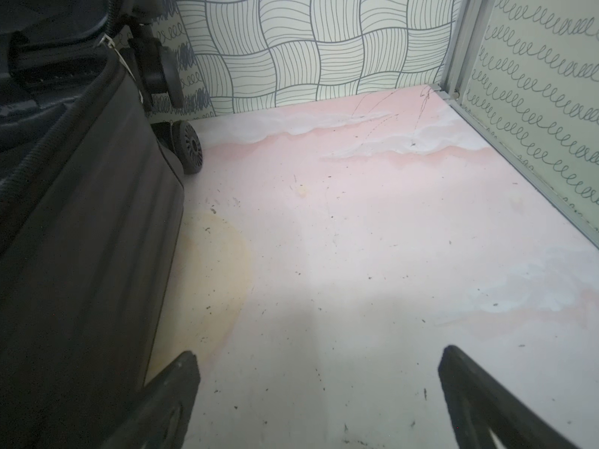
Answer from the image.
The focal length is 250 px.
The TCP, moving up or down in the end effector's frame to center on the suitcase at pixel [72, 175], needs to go 54 mm up.
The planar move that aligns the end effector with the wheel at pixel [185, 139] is 137 mm to the left and 43 mm up.
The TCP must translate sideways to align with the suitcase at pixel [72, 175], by 111 mm to the left.
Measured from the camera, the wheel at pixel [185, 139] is 261 mm away.
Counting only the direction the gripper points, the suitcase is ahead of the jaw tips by 48 mm.
